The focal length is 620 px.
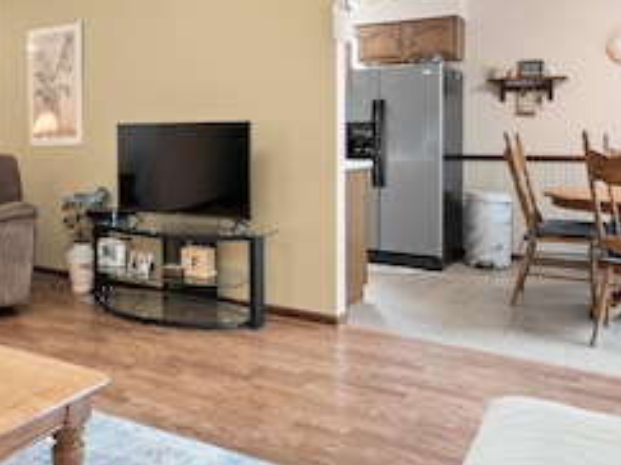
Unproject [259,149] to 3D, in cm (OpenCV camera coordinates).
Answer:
(-34, -54, 381)

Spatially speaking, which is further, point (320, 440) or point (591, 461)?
point (320, 440)

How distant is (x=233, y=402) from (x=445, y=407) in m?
0.84

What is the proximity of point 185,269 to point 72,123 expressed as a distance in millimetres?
1548

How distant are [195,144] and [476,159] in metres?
2.97

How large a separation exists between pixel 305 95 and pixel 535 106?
8.82ft

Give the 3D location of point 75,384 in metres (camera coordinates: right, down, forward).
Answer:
(-0.66, 0.41, 1.73)

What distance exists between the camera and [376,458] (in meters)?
2.26

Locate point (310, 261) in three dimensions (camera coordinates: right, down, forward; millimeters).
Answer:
(-31, 142, 3764)

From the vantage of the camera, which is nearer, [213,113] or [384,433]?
[384,433]

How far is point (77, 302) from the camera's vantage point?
4.05m

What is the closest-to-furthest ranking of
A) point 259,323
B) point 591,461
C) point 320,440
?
1. point 591,461
2. point 320,440
3. point 259,323

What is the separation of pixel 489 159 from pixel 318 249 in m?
2.59

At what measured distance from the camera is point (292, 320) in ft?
12.5

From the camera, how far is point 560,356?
3323 millimetres

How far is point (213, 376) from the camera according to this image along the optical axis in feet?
9.48

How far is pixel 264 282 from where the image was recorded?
383 centimetres

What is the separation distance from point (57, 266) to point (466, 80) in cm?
387

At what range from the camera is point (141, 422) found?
7.88ft

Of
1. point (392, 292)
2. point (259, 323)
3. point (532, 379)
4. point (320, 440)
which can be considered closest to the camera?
point (320, 440)

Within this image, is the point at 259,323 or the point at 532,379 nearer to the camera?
the point at 532,379

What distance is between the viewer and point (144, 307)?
3914mm

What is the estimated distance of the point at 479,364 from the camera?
3.19 m
